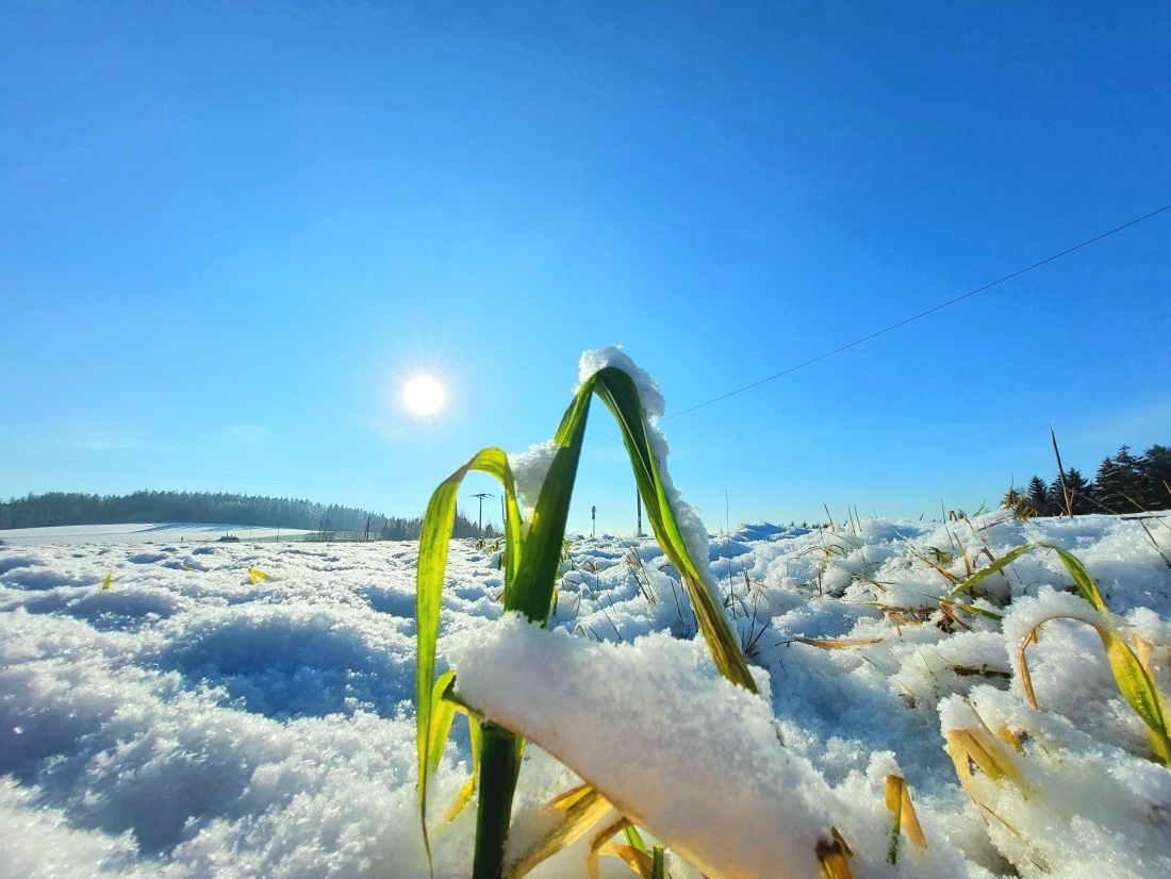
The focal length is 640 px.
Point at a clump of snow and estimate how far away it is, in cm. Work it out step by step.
Location: (657, 448)
Opposite edges: (608, 348), (718, 596)
Apparent size = √((718 - 608)² + (596 - 348)²) = 271 px
True size ≈ 8.0 cm
Distance from the camera = focal length × true size / apparent size = 640 × 8.0 / 271 = 18.9 cm
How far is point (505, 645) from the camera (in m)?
0.15
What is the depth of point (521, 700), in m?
0.14
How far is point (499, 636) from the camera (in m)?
0.15
